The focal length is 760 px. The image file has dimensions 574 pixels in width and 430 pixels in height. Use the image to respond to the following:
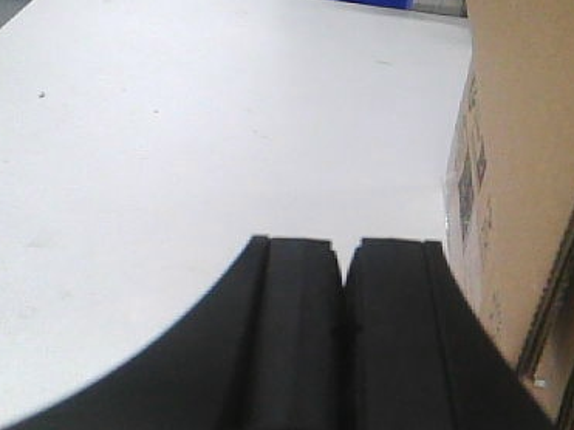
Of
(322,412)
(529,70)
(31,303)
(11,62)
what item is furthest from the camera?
(11,62)

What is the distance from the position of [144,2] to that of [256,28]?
0.102 m

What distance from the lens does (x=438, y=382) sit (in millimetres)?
84

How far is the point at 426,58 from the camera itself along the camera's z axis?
2.013 feet

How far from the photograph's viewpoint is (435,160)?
48.8 centimetres

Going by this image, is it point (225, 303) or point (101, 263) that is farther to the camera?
point (101, 263)

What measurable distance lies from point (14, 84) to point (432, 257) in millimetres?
459

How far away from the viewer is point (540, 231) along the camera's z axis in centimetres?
16.8

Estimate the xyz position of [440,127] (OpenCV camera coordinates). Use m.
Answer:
(0.107, -0.061, 0.523)

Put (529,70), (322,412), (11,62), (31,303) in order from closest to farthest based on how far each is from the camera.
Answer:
(322,412)
(529,70)
(31,303)
(11,62)

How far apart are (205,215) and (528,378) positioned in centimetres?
26.4

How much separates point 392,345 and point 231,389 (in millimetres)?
21

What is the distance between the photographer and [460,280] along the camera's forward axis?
308mm

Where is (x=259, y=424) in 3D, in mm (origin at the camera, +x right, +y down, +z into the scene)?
(-3, 20, 76)

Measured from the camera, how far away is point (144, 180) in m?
0.438

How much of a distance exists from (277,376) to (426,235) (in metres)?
0.350

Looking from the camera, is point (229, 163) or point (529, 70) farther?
point (229, 163)

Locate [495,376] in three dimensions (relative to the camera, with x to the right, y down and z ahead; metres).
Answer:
(0.023, 0.017, 0.084)

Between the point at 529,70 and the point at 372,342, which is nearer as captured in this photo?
the point at 372,342

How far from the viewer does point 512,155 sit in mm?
215

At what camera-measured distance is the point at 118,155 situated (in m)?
0.456

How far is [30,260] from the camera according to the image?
14.82 inches

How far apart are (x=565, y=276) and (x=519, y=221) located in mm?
50
